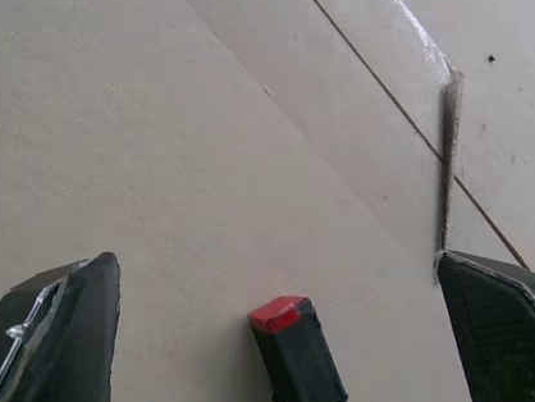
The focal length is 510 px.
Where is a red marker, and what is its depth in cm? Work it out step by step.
Pixel: (297, 352)
Edges: (267, 368), (328, 346)
Size in the image = sqrt((328 - 267)^2 + (368 - 346)^2) = 65 px
True size: about 1.9 cm
Distance = focal length * true size / size in the image = 510 * 1.9 / 65 = 14.9 cm
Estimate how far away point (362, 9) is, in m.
0.17
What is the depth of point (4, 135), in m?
0.13
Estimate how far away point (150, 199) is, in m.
0.14
